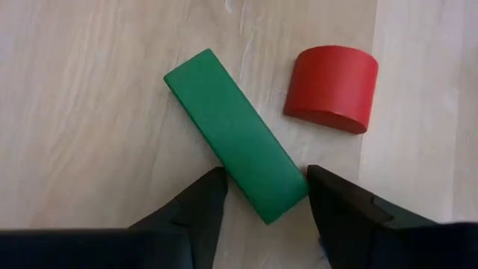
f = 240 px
Is it true or false that the green bar lies on the side of the red block seen at [336, 70] opposite the right? Answer: true
Suppose something hits the red block seen at [336, 70] on the side next to the green bar. Does the red block seen at [336, 70] move left or right in the image? Answer: right
